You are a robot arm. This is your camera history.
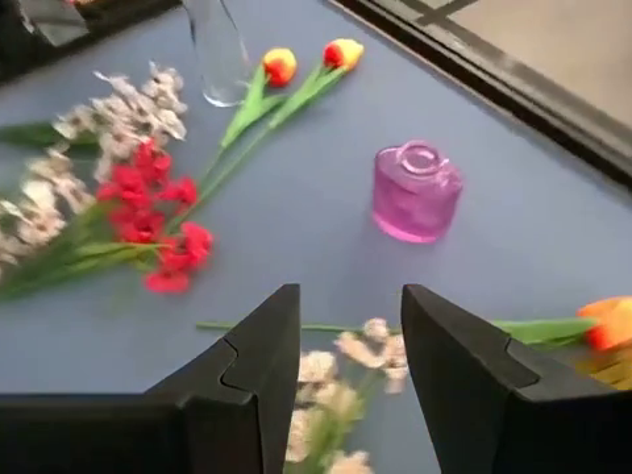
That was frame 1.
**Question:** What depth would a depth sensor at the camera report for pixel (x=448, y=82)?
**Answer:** 46.1 cm, roughly.

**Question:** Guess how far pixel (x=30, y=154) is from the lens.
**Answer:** 44.1 cm.

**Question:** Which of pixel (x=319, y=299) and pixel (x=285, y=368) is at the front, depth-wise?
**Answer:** That would be pixel (x=285, y=368).

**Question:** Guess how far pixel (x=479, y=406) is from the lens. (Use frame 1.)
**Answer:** Maybe 6.8 cm.

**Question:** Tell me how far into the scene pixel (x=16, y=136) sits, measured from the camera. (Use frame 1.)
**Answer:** It's about 44.9 cm away.

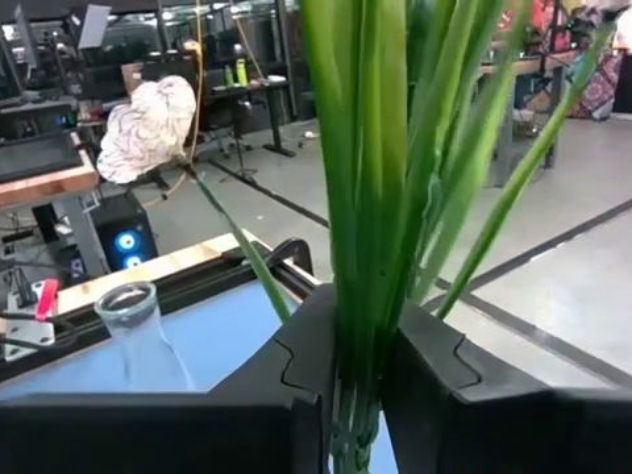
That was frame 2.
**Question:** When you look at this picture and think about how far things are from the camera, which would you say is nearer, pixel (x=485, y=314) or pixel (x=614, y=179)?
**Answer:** Pixel (x=485, y=314), by the look of it.

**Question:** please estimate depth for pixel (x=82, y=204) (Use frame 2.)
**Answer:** That's 148.5 cm.

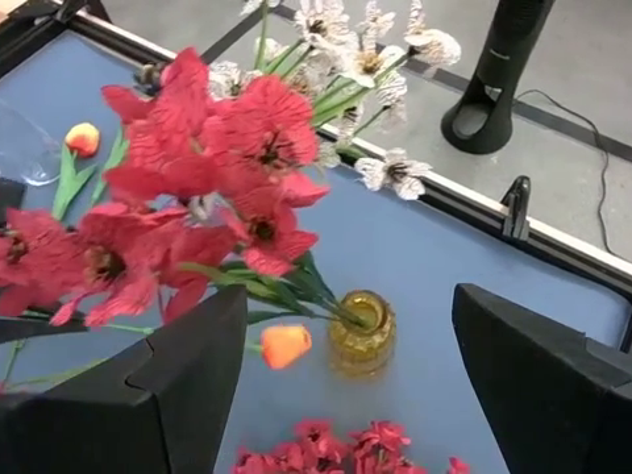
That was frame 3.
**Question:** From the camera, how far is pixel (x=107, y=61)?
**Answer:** Close to 62.2 cm.

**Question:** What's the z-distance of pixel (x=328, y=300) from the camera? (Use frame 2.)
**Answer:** The camera is 9.3 cm from pixel (x=328, y=300).

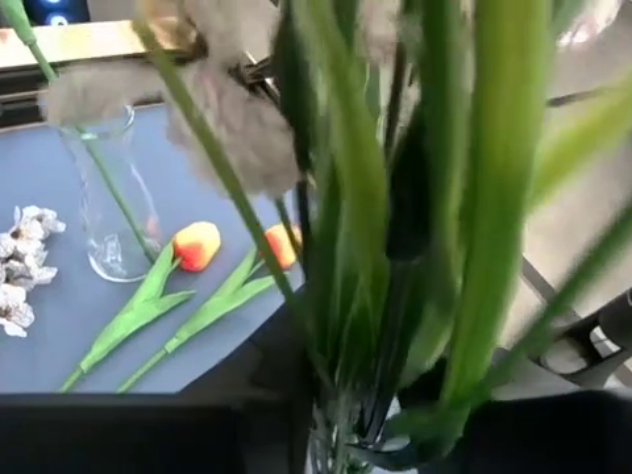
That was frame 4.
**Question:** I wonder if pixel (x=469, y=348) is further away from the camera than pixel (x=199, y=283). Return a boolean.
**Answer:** false

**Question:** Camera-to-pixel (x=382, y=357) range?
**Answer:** About 7.6 cm from the camera.

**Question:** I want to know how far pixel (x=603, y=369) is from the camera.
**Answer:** That's 126.4 cm.

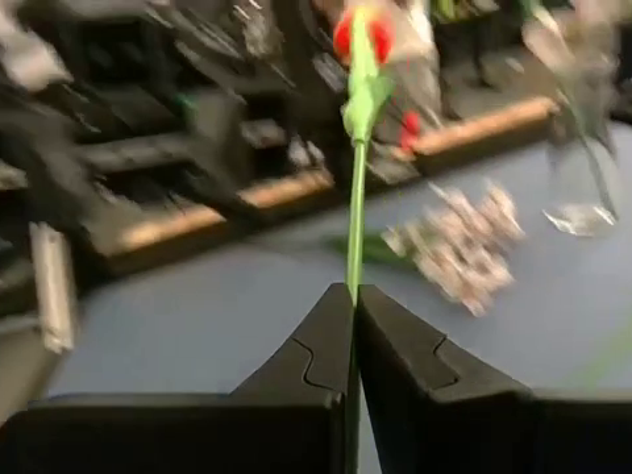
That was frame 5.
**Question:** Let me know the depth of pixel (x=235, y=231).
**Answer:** Its depth is about 56.3 cm.

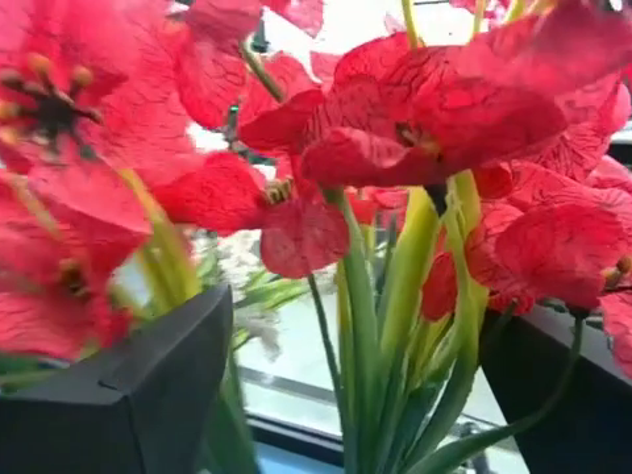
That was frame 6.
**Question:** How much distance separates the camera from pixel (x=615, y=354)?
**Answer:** Approximately 6.8 cm.

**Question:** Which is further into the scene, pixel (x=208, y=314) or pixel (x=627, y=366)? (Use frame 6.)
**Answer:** Pixel (x=208, y=314) is farther.

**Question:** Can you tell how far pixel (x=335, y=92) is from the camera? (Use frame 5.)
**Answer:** Its depth is about 49.0 cm.

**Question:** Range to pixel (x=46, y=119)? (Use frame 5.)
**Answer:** Maybe 21.2 cm.

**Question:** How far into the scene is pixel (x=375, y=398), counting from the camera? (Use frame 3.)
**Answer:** Pixel (x=375, y=398) sits about 38.8 cm away.

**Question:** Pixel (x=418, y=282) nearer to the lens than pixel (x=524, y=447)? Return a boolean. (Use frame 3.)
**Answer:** false

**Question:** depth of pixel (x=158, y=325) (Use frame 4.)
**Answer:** The depth is 32.4 cm.

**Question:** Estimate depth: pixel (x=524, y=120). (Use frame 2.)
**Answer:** Looks like 316.7 cm.

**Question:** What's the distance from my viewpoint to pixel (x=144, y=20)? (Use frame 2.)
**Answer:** 388.2 cm.

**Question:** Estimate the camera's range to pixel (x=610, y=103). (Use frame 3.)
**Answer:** Depth: 167.5 cm.

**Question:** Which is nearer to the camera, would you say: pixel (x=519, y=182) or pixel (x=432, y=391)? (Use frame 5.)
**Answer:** Pixel (x=432, y=391), it seems.

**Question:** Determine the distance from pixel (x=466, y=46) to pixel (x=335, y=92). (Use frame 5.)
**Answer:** The distance is about 457.5 cm.

